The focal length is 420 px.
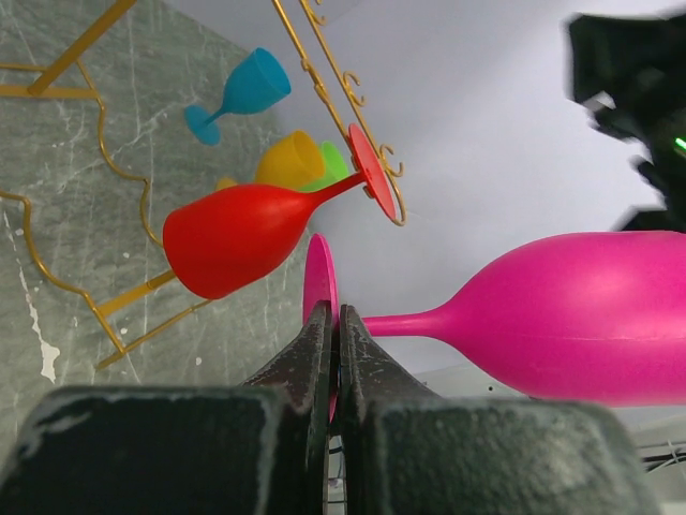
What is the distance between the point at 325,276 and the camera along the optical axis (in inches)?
6.07

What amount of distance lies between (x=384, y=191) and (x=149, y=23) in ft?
2.073

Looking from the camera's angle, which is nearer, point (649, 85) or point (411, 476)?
point (411, 476)

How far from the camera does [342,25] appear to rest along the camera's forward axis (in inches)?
36.38

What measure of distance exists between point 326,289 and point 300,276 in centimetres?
67.1

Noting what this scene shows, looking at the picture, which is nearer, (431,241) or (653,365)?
(653,365)

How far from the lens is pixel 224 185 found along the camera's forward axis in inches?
28.21

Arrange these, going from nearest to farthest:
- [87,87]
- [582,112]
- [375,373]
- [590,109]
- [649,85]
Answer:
1. [375,373]
2. [649,85]
3. [590,109]
4. [87,87]
5. [582,112]

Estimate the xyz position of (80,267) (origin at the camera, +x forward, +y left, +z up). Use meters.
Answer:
(0.449, 0.282, -0.008)

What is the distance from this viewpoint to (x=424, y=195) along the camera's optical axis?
2.859 ft

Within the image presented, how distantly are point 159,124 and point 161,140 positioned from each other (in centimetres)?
2.7

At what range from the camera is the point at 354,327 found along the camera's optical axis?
0.381ft

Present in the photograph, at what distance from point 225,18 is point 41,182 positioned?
1.898ft

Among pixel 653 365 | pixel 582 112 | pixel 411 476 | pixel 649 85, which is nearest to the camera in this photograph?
pixel 411 476

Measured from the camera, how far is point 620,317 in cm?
15.4

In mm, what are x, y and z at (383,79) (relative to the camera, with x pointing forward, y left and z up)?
(892, -88, 386)

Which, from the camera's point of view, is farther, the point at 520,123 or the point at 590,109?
the point at 520,123

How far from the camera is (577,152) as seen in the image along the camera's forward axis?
0.747m

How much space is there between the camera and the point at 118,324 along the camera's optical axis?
463 mm

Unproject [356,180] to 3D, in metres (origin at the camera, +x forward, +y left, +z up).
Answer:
(0.301, -0.010, 0.057)

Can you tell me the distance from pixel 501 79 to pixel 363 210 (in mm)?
373

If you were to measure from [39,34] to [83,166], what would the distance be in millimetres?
177

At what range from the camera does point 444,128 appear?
2.769 ft
